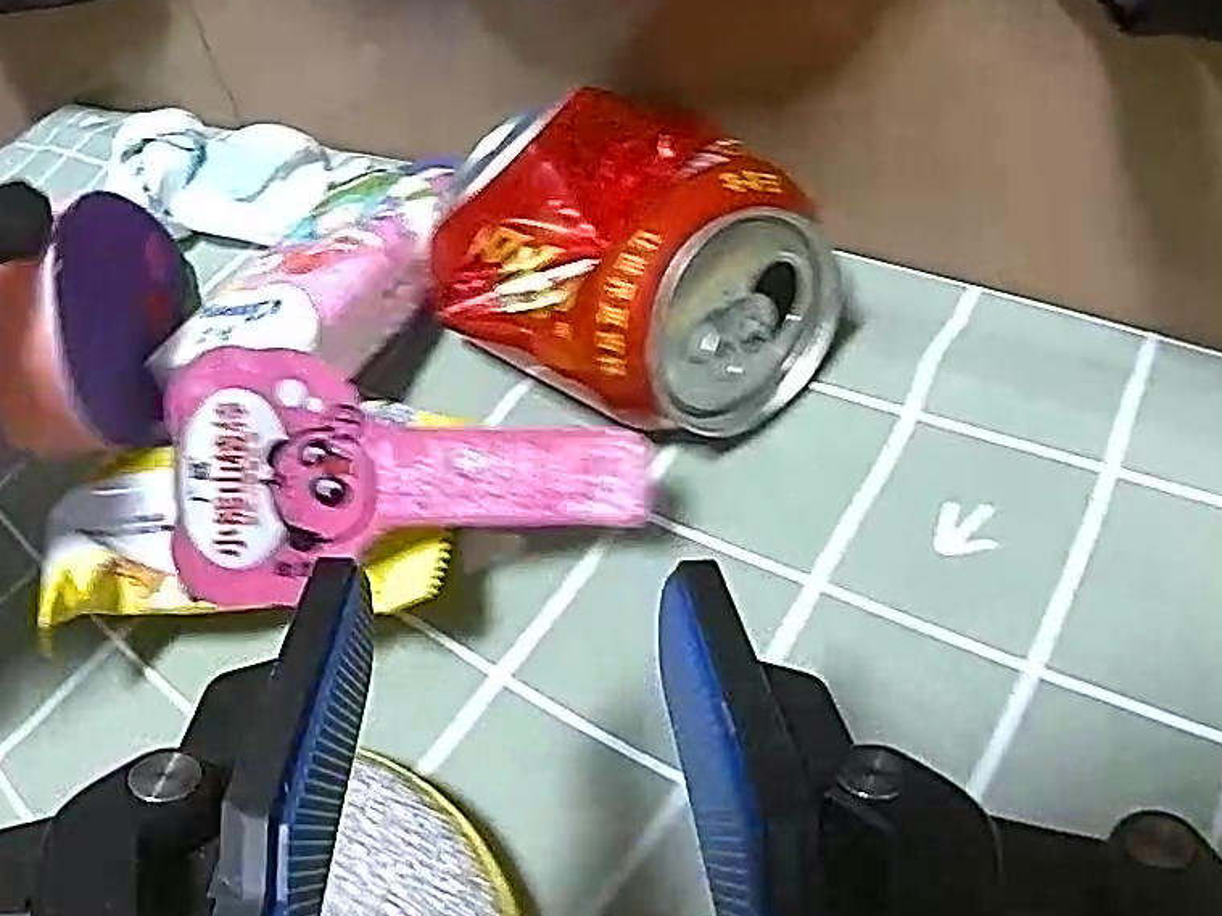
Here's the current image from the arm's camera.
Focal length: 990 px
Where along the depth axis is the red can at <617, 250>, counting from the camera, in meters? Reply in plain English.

From the viewpoint of this photo, the red can at <617, 250> is 0.211 m away.

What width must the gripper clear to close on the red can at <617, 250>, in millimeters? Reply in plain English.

The span of the red can at <617, 250> from edge to edge is 71 mm.

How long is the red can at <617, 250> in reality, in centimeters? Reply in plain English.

Measured end to end, the red can at <617, 250> is approximately 10.3 cm.

